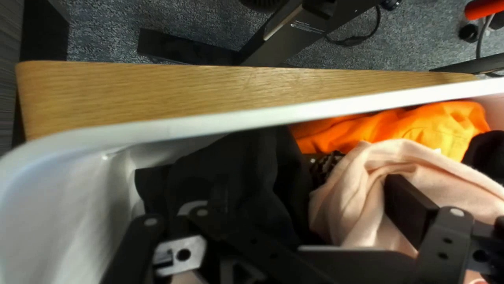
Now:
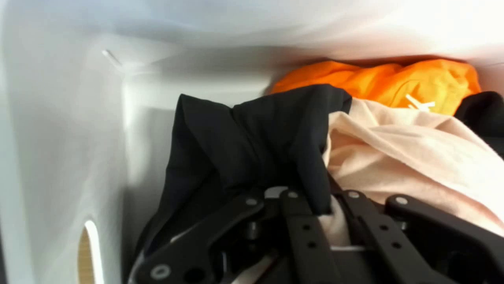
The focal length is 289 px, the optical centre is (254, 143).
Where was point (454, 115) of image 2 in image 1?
[463, 159]
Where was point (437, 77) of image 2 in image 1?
[441, 124]
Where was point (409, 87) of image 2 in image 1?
[413, 135]
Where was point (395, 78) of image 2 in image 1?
[397, 125]
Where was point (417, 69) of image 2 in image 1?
[420, 115]
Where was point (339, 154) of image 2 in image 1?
hidden
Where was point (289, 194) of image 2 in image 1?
on the gripper
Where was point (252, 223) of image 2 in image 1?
on the gripper
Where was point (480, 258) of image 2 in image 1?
on the gripper
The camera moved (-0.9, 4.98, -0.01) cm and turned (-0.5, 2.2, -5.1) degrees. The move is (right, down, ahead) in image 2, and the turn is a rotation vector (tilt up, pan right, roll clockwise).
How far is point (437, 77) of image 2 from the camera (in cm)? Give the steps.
Match in image 1: (441, 124)
Lens distortion: small
With the camera's turn undone = (441, 124) rotated by (0.5, -2.2, 5.1) degrees = (427, 138)
Shift in y = 138 − 77 = 61 px
Pixels from centre = 138 − 143 = -5 px
Depth = (focal length × move down − pixels from centre × move ahead) / shift = (289 × 4.98 − (-5) × (-0.01)) / 61 = (1439.22 − 0.05) / 61 = 1439.17 / 61 = 23.6 cm
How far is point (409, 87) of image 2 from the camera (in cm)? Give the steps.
Match in image 1: (413, 135)
Lens distortion: small
With the camera's turn undone = (413, 135) rotated by (0.5, -2.2, 5.1) degrees = (399, 146)
Shift in y = 146 − 87 = 59 px
Pixels from centre = 146 − 143 = 3 px
Depth = (focal length × move down − pixels from centre × move ahead) / shift = (289 × 4.98 − 3 × (-0.01)) / 59 = (1439.22 − (-0.03)) / 59 = 1439.25 / 59 = 24.4 cm
